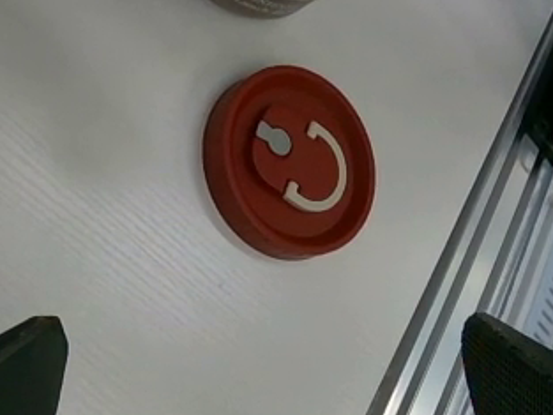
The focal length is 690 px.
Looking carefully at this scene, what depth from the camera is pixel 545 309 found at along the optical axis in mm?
549

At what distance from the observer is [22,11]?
34.2 centimetres

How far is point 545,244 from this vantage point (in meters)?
0.57

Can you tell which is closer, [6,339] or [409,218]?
[6,339]

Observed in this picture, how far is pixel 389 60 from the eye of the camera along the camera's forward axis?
49.8cm

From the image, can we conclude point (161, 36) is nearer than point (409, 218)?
Yes

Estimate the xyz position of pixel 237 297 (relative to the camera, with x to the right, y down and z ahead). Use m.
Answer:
(-0.022, 0.051, 0.384)

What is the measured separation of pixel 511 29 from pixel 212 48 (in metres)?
0.31

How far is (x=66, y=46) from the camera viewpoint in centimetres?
35.2

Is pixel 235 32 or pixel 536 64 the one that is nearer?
pixel 235 32

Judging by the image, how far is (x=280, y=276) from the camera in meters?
0.41

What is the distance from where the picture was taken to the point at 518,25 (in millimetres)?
607

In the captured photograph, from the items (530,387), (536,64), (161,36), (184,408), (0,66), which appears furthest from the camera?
(536,64)

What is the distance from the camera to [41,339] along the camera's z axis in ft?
0.43

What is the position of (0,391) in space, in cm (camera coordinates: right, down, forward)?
(-4.7, 3.1, 11.3)

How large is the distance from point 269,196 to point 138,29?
117mm

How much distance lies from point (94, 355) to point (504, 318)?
0.32m

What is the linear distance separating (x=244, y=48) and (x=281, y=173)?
8.3 centimetres

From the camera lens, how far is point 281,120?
1.332 feet

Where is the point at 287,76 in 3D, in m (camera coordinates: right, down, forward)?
(0.006, -0.077, 0.415)

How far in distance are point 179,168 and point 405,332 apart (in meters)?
0.19

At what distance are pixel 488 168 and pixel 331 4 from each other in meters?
0.18

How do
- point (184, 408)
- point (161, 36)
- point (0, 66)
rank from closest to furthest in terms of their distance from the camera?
point (0, 66), point (184, 408), point (161, 36)
